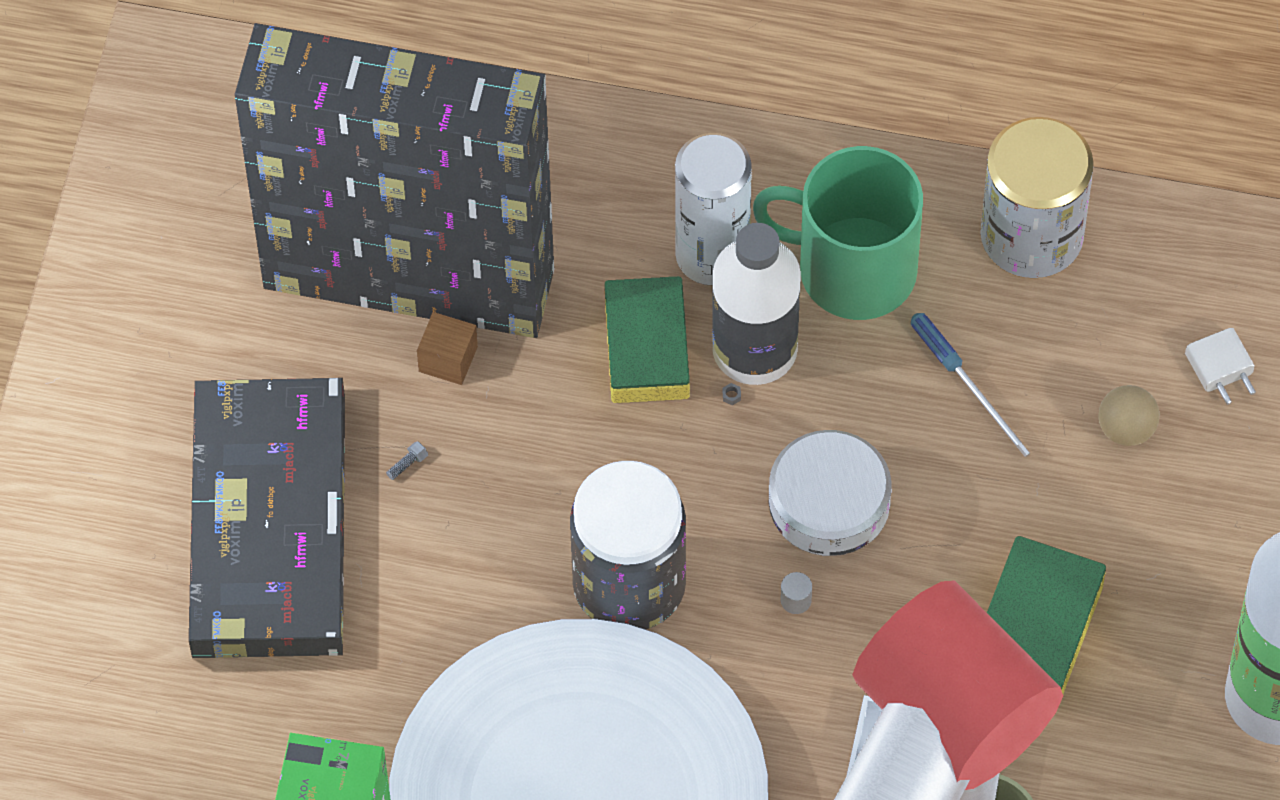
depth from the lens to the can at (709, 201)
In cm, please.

366 cm

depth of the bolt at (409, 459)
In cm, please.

370 cm

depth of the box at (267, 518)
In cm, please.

365 cm

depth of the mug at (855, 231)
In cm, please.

378 cm

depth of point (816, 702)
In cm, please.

362 cm

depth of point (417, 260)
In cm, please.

368 cm

